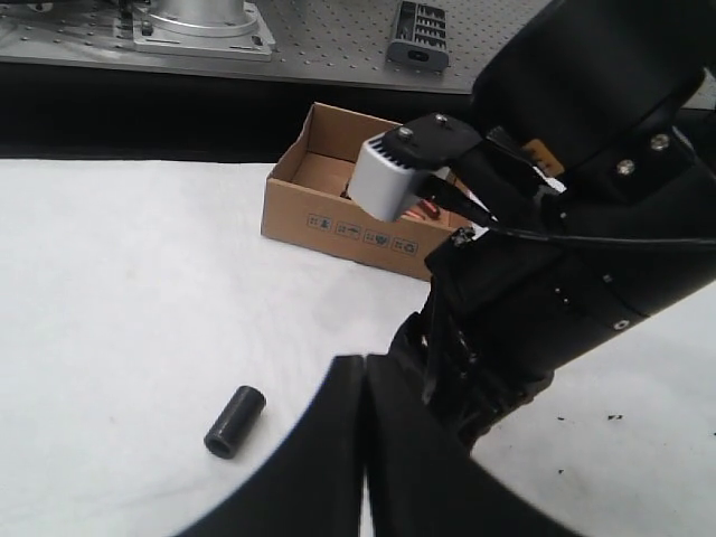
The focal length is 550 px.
<question>Could you figure out which of the unfilled sleeve located at x=233, y=420 and the cardboard box located at x=336, y=228 is farther away?</question>
<answer>cardboard box</answer>
<question>Estimate the distance between the camera and the spot at pixel x=317, y=139. Report lengths in metres.</question>
<answer>0.511</answer>
<question>closer to camera: the spot at pixel x=170, y=188 or the spot at pixel x=351, y=421?</question>
<answer>spot at pixel x=351, y=421</answer>
<question>Quick one: depth of the spot at pixel x=543, y=402 in metres?</question>
<answer>0.343</answer>
<question>For my depth test, please say which of the spot at pixel x=618, y=394 and the spot at pixel x=36, y=111 is the farther object.</question>
<answer>spot at pixel x=36, y=111</answer>
<question>Work out how far the spot at pixel x=8, y=60 is from the camera's viewpoint. Report lengths in metres.</question>
<answer>0.438</answer>
